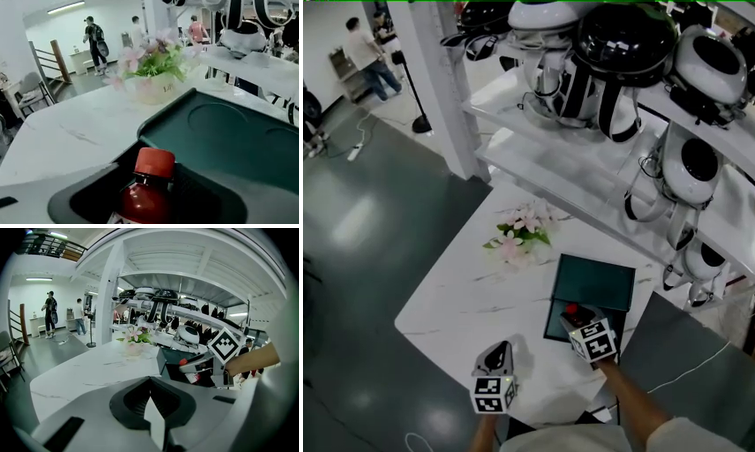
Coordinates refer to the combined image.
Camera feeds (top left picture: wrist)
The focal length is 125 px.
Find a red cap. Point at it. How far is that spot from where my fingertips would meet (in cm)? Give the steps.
Where the fingertips would meet: pixel (138, 163), depth: about 10.7 cm
Red cap: pixel (154, 162), depth: about 8.8 cm
Forward = object depth - fingertip depth = 8.8 - 10.7 = -1.9 cm
Right of the fingertips: about 1.3 cm
Down from the fingertips: about -1.0 cm
Total distance = sqrt(forward^2 + right^2 + down^2) = sqrt((-1.9)^2 + 1.3^2 + (-1.0)^2) = 2.5 cm
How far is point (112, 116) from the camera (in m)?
0.33
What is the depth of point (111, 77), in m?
0.29
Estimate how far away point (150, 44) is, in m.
0.28
